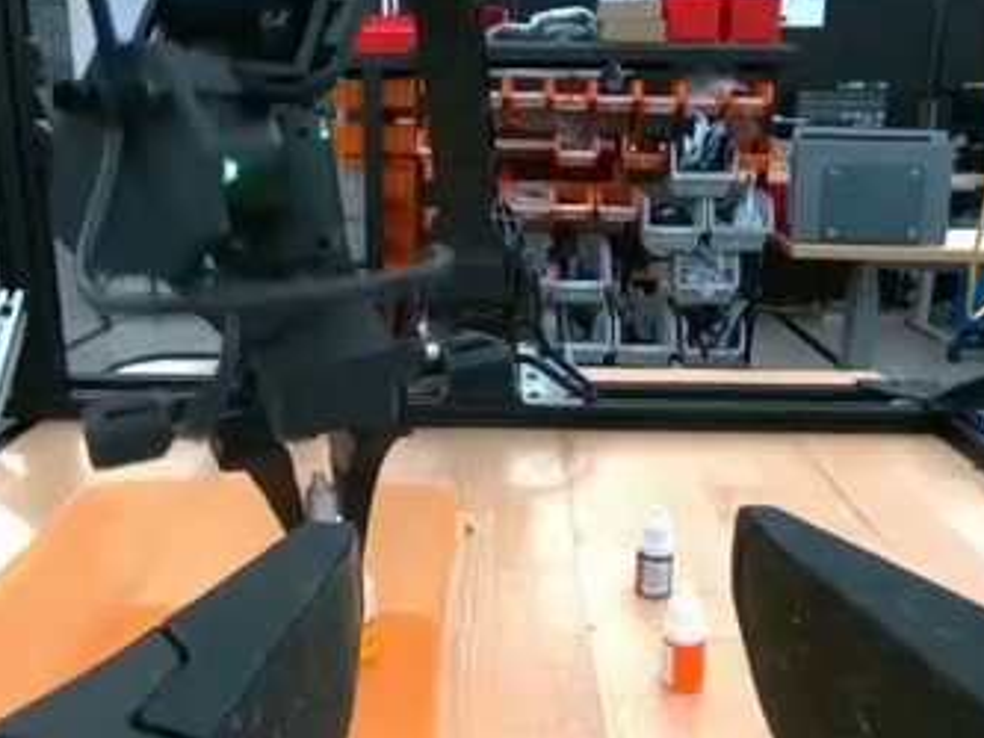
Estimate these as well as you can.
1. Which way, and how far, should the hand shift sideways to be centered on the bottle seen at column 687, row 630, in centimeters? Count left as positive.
-9.0
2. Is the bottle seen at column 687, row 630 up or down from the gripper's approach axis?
down
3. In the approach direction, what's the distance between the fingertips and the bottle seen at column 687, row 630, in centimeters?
26.6
